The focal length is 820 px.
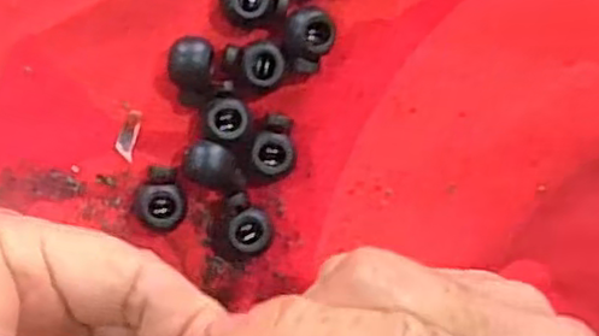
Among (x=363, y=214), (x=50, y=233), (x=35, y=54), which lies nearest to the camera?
(x=50, y=233)

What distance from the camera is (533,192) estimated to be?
26.6 cm

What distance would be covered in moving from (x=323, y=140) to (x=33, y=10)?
0.094 metres

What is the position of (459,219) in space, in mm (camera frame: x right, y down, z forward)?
(48, 16, 261)

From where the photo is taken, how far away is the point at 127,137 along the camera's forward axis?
23.8cm

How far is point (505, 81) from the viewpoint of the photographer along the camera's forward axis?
0.263 metres

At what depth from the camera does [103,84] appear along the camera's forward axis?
23.6 centimetres

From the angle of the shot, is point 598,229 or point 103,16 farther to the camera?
point 598,229

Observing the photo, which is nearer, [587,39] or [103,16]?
[103,16]

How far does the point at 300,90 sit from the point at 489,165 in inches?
2.49

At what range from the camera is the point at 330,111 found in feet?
0.818

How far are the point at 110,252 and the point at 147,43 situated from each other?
0.232 ft

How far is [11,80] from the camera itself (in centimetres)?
22.9

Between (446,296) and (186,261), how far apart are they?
0.095 metres

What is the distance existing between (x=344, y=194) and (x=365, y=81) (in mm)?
35

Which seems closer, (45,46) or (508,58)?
(45,46)

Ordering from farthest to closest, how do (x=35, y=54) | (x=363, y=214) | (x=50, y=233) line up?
(x=363, y=214)
(x=35, y=54)
(x=50, y=233)

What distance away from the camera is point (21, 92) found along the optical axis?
9.05 inches

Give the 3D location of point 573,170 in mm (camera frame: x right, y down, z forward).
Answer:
(83, 1, 269)

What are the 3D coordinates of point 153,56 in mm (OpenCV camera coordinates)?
(-43, -33, 240)

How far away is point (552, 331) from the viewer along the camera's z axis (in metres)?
0.181

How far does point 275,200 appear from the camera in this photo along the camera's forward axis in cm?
25.1
